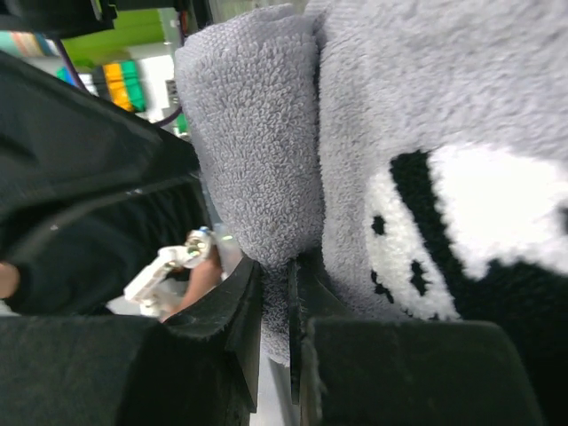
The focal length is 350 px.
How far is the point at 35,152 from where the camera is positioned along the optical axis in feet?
0.34

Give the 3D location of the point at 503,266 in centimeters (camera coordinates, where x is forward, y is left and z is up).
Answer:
(6.2, -3.8, -1.0)

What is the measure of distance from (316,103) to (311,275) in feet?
0.18

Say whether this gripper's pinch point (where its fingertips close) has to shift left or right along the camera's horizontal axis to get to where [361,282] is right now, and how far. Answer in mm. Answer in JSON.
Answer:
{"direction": "right", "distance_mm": 27}

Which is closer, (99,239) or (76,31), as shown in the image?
(76,31)

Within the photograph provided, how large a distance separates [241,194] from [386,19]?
0.219 feet

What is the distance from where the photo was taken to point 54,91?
100mm

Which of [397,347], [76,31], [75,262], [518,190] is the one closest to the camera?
[397,347]

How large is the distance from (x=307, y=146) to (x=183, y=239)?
970 millimetres

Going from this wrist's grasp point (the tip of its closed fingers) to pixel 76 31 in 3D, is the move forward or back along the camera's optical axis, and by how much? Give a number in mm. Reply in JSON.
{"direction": "forward", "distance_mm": 130}

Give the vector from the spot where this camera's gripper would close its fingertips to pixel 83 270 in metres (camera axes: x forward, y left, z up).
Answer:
(0.749, 0.533, -0.135)

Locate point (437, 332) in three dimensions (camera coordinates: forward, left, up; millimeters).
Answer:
(33, -14, -11)

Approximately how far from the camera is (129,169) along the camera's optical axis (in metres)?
0.11

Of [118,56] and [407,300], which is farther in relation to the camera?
[118,56]

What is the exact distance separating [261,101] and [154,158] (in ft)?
0.12

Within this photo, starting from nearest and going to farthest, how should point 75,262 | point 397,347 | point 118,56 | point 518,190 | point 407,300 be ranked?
1. point 397,347
2. point 518,190
3. point 407,300
4. point 75,262
5. point 118,56

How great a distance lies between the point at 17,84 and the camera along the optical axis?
3.91 inches

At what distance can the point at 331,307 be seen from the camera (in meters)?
0.08

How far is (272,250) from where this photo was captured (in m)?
0.12

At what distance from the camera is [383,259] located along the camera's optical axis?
0.09m

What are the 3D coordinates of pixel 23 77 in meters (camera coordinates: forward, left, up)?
(0.098, 0.076, 0.038)

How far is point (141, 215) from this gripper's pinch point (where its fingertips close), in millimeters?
907

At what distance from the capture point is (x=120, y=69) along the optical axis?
1.94 meters

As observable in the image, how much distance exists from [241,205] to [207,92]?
0.04 metres

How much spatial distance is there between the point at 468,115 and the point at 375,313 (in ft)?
0.20

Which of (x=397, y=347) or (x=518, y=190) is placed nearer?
(x=397, y=347)

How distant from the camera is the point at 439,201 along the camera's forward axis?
0.237 feet
